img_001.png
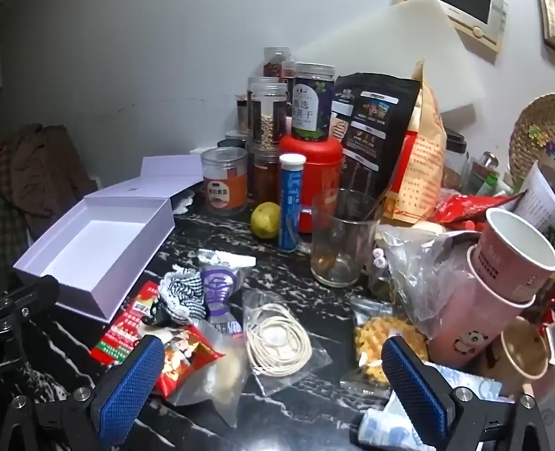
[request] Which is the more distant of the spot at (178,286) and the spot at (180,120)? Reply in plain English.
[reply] Comparing how far the spot at (178,286) and the spot at (180,120) are from the camera, the farther is the spot at (180,120).
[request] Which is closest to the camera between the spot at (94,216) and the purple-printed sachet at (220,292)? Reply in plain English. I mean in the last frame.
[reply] Between the spot at (94,216) and the purple-printed sachet at (220,292), the one closer to the camera is the purple-printed sachet at (220,292).
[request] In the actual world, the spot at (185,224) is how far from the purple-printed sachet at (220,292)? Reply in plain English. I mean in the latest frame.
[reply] The real-world distance between the spot at (185,224) and the purple-printed sachet at (220,292) is approximately 9.5 inches.
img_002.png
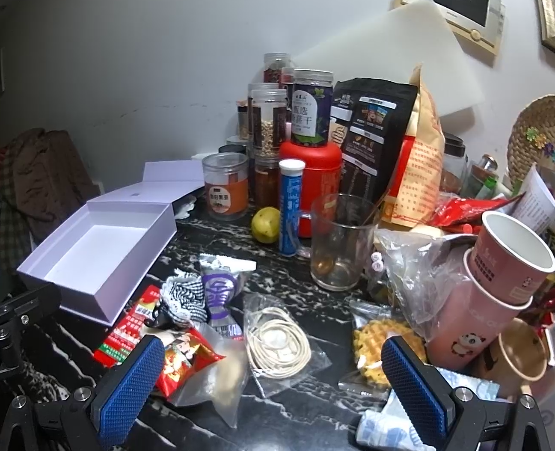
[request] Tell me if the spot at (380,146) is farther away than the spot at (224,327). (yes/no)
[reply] Yes.
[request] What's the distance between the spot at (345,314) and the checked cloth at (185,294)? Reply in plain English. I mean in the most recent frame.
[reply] The segment joining the spot at (345,314) and the checked cloth at (185,294) has a length of 7.7 inches.
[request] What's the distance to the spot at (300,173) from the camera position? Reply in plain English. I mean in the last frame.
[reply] The z-distance from the camera to the spot at (300,173) is 13.4 inches.
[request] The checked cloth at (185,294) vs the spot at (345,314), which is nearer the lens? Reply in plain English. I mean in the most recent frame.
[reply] The checked cloth at (185,294) and the spot at (345,314) differ in depth, and the closer of them is the checked cloth at (185,294).
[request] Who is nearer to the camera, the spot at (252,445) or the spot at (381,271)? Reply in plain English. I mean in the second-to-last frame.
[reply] Comparing how far the spot at (252,445) and the spot at (381,271) are from the camera, the nearer is the spot at (252,445).
